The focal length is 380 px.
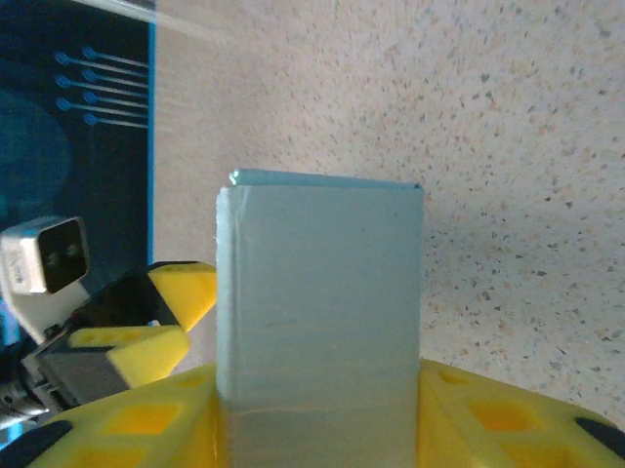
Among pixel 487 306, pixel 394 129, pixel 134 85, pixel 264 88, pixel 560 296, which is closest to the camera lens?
pixel 560 296

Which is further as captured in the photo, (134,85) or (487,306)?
(134,85)

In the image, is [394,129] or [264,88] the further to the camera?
[264,88]

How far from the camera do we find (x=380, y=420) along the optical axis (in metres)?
0.08

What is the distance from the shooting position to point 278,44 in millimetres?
331

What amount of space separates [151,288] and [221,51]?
0.28 metres

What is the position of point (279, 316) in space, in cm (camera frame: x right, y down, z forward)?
(-0.7, 1.5, 7.4)

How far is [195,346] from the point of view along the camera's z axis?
1.679ft

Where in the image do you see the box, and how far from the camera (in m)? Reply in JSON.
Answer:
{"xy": [319, 293], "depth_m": 0.075}

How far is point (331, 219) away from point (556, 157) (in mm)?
133

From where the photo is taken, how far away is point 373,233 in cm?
7.6

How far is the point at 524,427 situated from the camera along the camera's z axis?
0.07m

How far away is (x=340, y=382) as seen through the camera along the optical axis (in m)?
0.08

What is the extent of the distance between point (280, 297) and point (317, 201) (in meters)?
0.02

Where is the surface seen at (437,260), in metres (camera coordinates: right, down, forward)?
(0.067, 0.012, 0.208)

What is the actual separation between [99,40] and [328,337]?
2.562 feet

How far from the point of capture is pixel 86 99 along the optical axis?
0.66 m

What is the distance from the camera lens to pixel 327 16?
0.907 feet
